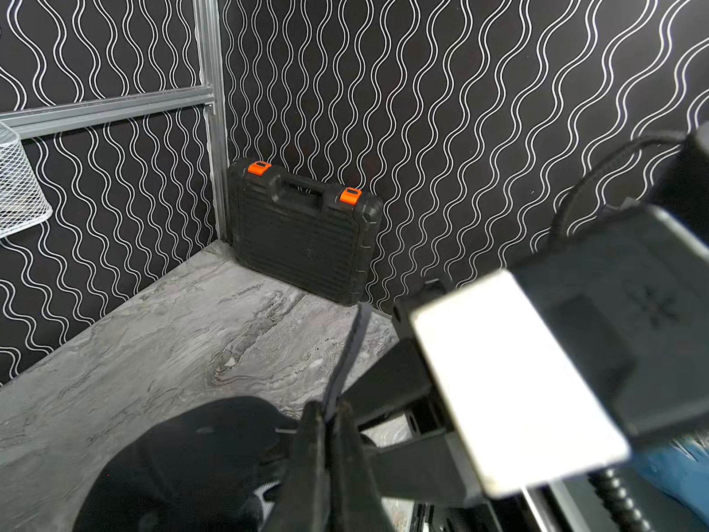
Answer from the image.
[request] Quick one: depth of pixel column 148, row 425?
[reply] 48.8 cm
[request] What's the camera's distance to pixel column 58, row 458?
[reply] 42.9 cm
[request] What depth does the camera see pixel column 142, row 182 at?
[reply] 62.2 cm
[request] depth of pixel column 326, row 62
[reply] 56.7 cm
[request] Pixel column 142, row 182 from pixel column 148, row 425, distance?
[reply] 46.6 cm
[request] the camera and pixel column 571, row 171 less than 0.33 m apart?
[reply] no
